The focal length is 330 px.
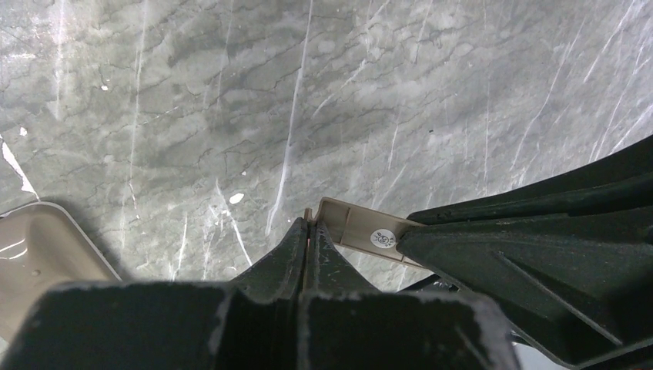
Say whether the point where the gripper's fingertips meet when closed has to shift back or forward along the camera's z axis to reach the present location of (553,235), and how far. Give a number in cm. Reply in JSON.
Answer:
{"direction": "back", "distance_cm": 4.1}

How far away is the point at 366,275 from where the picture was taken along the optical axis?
26.4cm

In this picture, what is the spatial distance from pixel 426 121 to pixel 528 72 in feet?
0.345

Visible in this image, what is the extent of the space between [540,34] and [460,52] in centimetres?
8.4

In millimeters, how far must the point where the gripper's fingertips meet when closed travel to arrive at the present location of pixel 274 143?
62

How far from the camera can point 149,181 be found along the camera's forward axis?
16.7cm

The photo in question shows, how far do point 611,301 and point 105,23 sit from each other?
218mm

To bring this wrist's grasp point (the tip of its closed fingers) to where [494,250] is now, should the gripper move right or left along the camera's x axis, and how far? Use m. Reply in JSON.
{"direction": "right", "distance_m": 0.068}

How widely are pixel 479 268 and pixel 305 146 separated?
11.5 cm

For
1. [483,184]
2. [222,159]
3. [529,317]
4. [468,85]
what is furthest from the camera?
[483,184]

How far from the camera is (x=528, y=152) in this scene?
0.987 feet

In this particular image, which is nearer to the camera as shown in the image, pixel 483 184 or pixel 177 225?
pixel 177 225

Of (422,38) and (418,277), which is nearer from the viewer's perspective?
(422,38)

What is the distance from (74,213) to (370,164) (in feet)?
0.547

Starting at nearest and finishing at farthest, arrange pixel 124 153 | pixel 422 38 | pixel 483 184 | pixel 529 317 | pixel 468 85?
pixel 529 317 < pixel 124 153 < pixel 422 38 < pixel 468 85 < pixel 483 184

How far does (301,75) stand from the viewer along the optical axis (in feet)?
0.596

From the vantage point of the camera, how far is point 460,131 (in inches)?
9.90

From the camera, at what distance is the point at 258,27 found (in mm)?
163

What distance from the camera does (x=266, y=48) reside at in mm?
168

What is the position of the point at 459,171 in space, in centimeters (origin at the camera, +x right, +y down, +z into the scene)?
(10.8, -1.3, 26.7)

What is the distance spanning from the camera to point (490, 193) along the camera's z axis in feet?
0.974

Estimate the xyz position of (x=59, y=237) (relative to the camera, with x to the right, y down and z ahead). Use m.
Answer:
(-0.116, 0.022, 0.143)

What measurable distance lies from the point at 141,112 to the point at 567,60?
32.4 cm

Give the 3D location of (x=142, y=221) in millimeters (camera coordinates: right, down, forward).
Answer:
(-95, 18, 173)

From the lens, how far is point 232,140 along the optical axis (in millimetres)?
178

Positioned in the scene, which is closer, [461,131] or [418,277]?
[461,131]

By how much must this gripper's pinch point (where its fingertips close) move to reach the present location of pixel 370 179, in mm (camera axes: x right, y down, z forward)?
(37, -23, 80)
